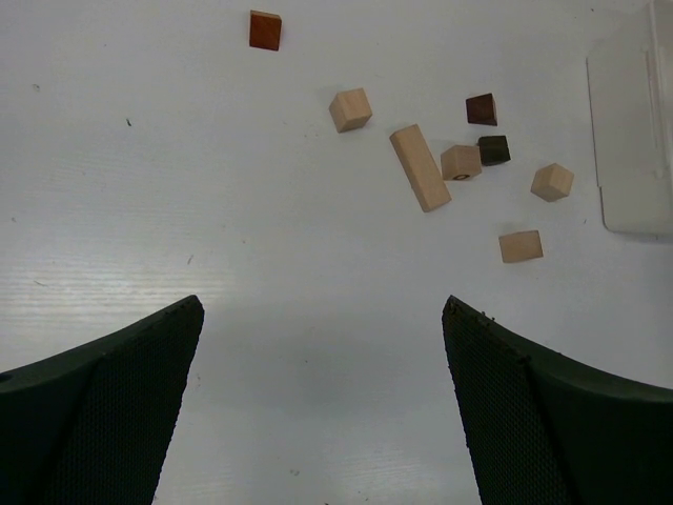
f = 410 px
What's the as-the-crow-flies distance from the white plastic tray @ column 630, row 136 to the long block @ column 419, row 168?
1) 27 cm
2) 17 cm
1)
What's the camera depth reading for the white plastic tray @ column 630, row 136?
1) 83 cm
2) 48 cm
2)
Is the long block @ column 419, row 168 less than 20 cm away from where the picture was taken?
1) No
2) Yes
1)
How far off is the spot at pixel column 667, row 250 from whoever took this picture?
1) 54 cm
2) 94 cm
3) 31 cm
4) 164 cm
1)
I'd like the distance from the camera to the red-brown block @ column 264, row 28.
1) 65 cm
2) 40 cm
2)
